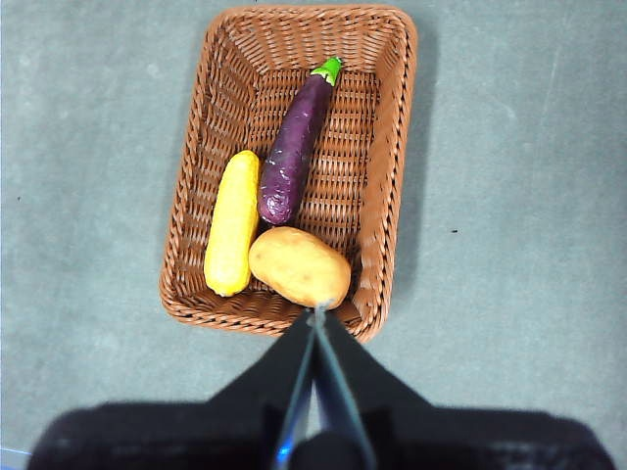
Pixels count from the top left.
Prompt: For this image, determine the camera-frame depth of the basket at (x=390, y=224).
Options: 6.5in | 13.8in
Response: 13.8in

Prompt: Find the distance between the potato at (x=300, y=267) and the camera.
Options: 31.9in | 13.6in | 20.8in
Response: 13.6in

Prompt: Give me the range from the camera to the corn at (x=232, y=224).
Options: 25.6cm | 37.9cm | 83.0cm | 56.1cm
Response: 37.9cm

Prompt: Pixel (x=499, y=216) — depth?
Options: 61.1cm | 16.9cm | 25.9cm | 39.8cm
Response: 39.8cm

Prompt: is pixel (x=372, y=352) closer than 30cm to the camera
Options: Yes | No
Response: No

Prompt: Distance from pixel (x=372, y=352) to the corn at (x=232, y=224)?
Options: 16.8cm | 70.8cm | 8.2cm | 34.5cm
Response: 16.8cm

